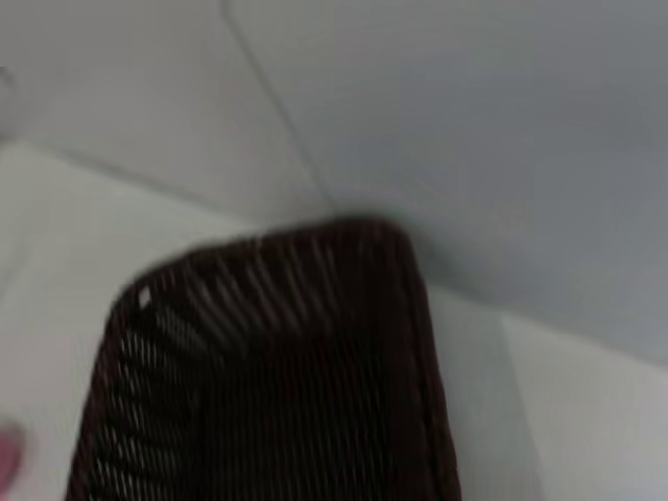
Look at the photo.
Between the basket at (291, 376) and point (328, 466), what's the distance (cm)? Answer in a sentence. The Euclidean distance from the basket at (291, 376) to point (328, 466) measures 7.6 centimeters.
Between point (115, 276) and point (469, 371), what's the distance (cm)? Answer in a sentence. The Euclidean distance from point (115, 276) to point (469, 371) measures 37.0 centimeters.
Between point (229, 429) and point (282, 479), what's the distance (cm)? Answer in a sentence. The Euclidean distance from point (229, 429) to point (282, 479) measures 6.0 centimeters.
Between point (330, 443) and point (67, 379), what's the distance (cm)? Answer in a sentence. The Euclidean distance from point (330, 443) to point (67, 379) measures 27.0 centimeters.
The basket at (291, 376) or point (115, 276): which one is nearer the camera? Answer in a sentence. In the depth comparison of the basket at (291, 376) and point (115, 276), the closer one is the basket at (291, 376).
